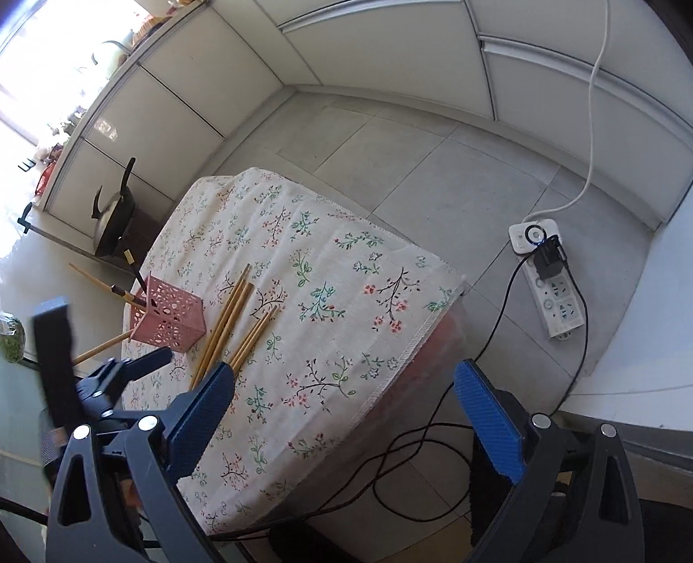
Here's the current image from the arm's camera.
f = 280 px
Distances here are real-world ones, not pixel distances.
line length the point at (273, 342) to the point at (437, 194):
479 millimeters.
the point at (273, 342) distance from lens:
294 millimeters.
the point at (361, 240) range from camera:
287 millimeters.
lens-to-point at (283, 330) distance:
293 millimeters.
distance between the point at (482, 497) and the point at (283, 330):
416 millimeters.
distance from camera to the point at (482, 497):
304 millimeters.
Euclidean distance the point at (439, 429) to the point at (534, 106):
609 millimeters.
